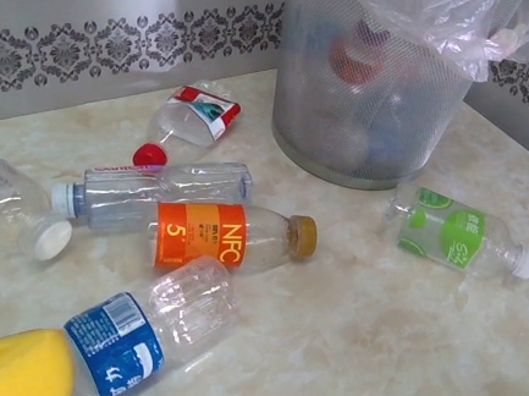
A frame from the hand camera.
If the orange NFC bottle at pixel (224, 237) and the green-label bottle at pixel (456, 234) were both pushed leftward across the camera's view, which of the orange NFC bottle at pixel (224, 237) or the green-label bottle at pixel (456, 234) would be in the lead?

The orange NFC bottle.

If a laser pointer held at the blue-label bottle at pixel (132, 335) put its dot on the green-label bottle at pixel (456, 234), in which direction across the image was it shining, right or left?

Right.

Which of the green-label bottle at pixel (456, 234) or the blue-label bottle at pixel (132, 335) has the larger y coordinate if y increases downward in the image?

The blue-label bottle.

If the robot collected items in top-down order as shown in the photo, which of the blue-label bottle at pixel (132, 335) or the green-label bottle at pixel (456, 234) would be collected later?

The blue-label bottle.

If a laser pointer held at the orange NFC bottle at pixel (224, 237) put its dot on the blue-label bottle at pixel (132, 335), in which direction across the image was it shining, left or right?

Left.

